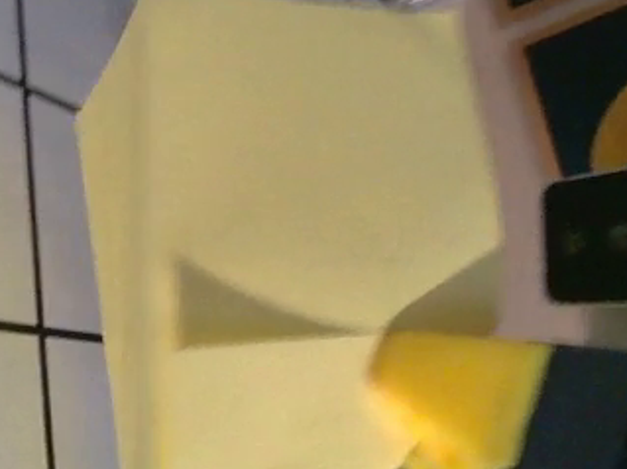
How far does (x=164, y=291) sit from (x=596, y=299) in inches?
5.78

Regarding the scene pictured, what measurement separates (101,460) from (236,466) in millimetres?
127

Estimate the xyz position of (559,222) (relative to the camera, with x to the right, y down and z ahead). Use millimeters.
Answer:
(79, -4, 270)

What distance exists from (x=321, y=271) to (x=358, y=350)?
0.070 ft

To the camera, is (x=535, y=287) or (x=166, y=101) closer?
(x=166, y=101)

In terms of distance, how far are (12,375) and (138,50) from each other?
0.123 metres

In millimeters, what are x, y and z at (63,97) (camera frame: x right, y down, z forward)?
(-105, -58, 319)

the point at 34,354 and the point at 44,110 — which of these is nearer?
the point at 34,354

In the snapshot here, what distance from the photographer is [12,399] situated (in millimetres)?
247

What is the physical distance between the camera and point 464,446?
0.185m

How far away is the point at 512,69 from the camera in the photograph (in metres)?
0.816

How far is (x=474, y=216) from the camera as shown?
219mm

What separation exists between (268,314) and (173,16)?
0.262 feet

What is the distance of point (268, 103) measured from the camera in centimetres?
20.1

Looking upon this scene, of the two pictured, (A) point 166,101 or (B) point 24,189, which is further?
(B) point 24,189

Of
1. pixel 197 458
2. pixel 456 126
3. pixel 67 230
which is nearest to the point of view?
pixel 197 458

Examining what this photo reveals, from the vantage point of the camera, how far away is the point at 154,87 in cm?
19.1

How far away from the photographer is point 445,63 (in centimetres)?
22.8

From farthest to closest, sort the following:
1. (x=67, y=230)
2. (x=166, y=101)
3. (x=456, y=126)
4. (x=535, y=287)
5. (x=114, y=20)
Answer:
(x=535, y=287) → (x=114, y=20) → (x=67, y=230) → (x=456, y=126) → (x=166, y=101)

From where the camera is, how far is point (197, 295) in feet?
0.582

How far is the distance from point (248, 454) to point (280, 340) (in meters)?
0.027

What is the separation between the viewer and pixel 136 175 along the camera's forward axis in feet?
0.622

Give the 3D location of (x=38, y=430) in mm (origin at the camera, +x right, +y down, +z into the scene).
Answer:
(-94, 67, 253)
